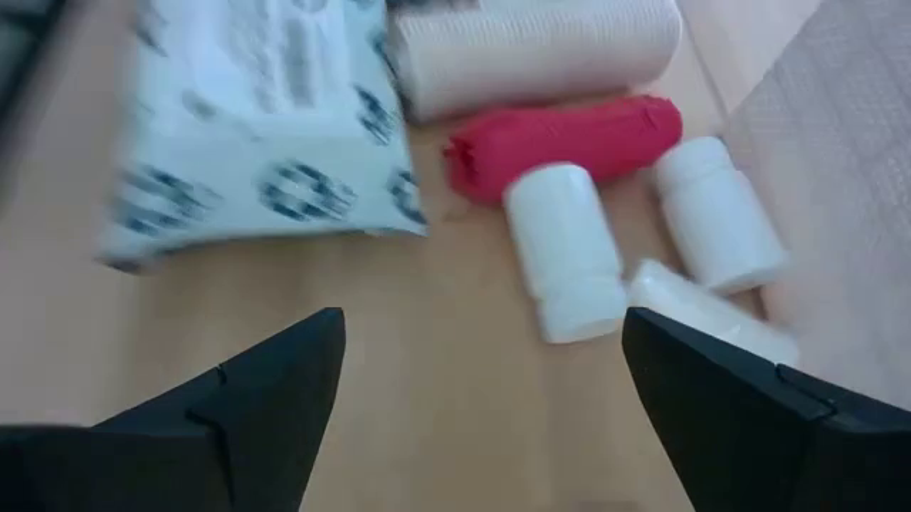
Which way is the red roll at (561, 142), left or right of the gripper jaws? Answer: Right.
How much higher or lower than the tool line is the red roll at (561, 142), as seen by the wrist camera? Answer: 32 mm up.
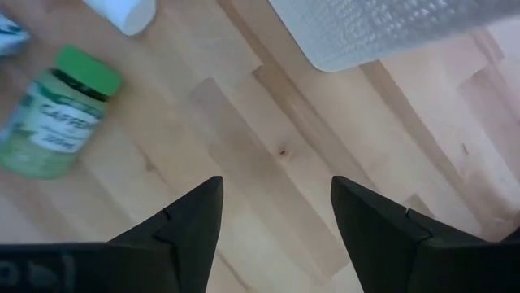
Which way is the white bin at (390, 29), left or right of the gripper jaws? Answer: Right.
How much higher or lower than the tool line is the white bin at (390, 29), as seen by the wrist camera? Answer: 63 mm up.
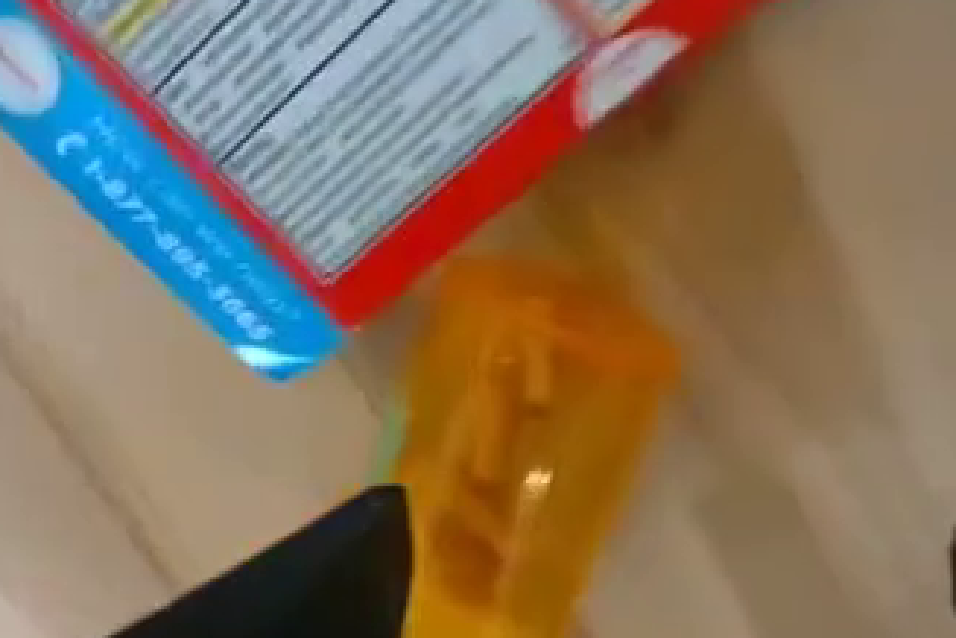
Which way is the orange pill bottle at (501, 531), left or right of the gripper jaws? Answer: Left.
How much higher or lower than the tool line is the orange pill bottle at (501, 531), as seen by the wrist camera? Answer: 19 mm down.
